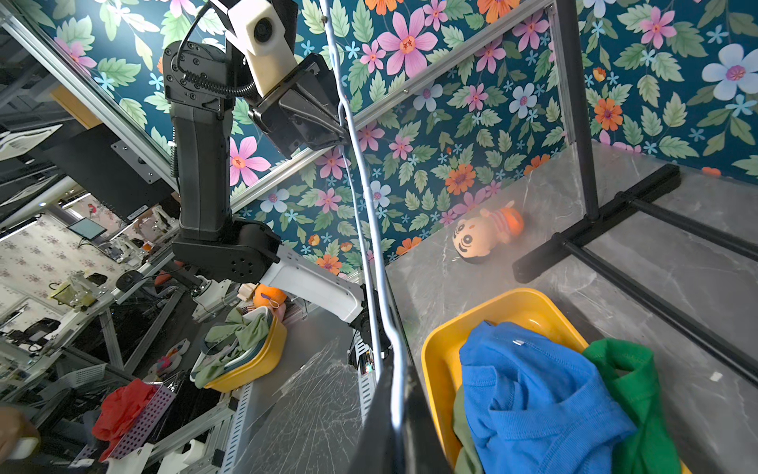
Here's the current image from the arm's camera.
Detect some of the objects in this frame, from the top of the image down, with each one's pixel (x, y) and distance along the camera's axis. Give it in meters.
1. black monitor: [89, 157]; 0.660 m
2. black metal rack: [597, 220]; 0.547 m
3. orange toy: [474, 238]; 0.626 m
4. yellow plastic bin: [530, 309]; 0.495 m
5. green cloth garment: [248, 334]; 0.715 m
6. yellow plastic bin: [269, 356]; 0.751 m
7. green cloth garment: [627, 369]; 0.348 m
8. blue cloth garment: [533, 403]; 0.313 m
9. red cloth: [121, 408]; 1.093 m
10. green cloth garment: [458, 423]; 0.420 m
11. purple plastic basket: [134, 439]; 1.044 m

